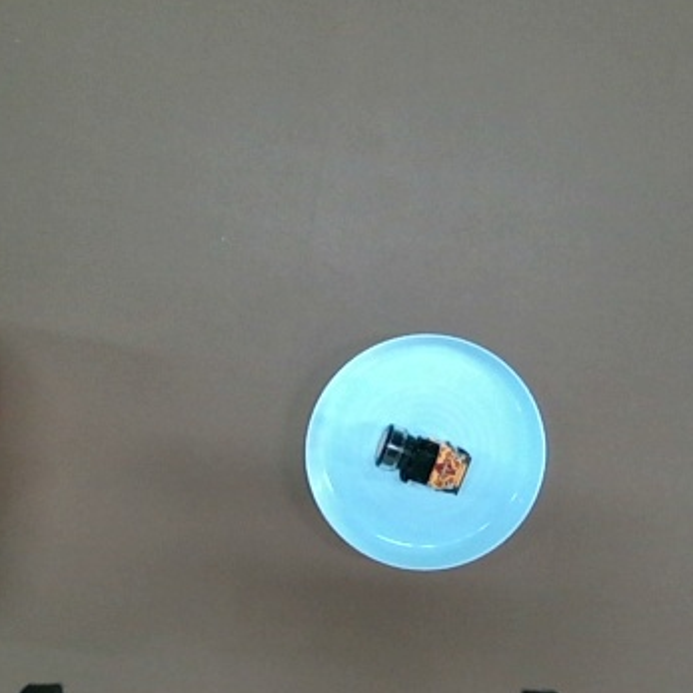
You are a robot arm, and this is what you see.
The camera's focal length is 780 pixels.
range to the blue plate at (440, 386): 61 centimeters
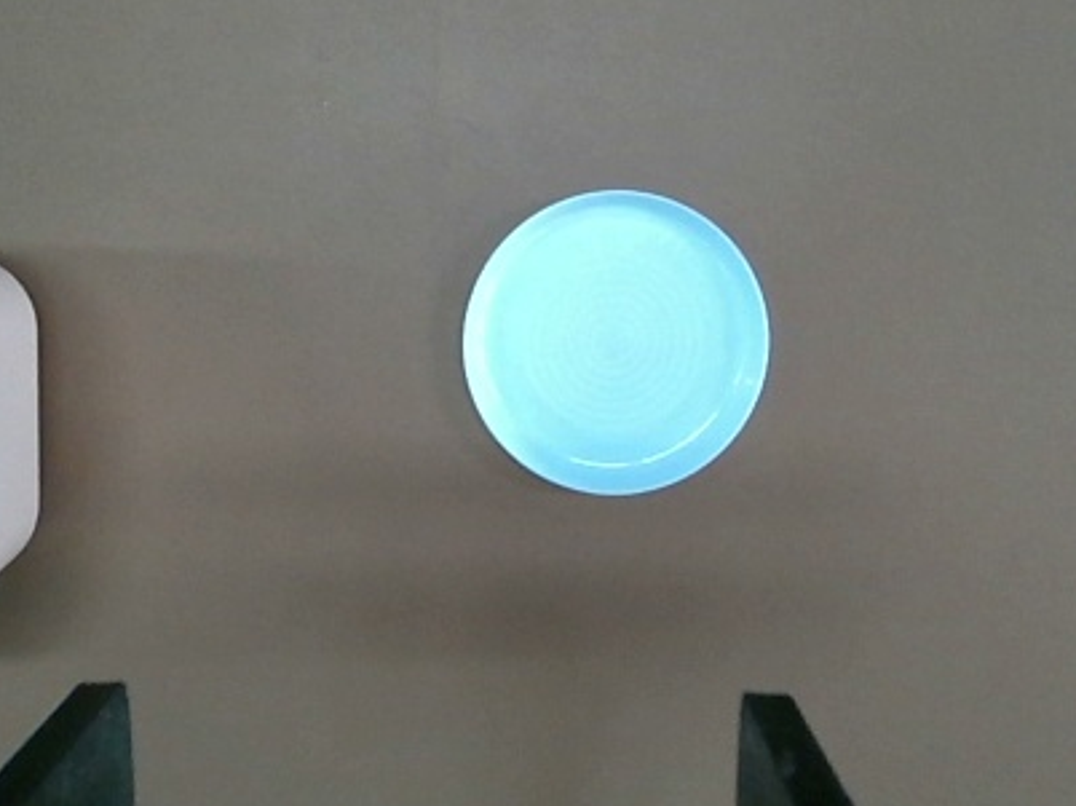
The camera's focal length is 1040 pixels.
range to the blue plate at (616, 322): 64 centimeters
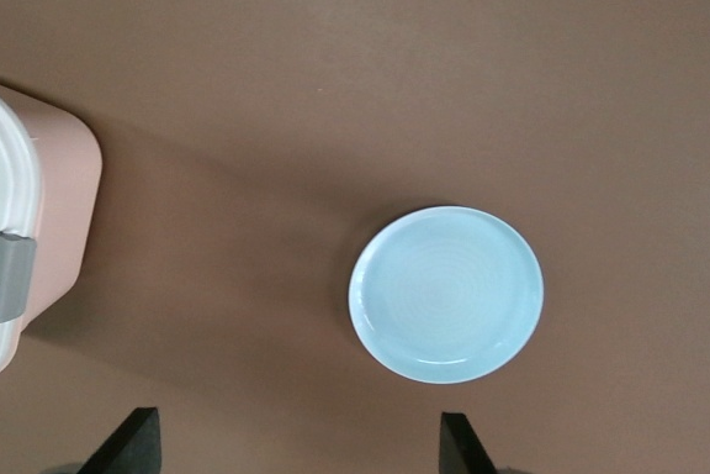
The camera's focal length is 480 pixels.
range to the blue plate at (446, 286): 47 centimeters
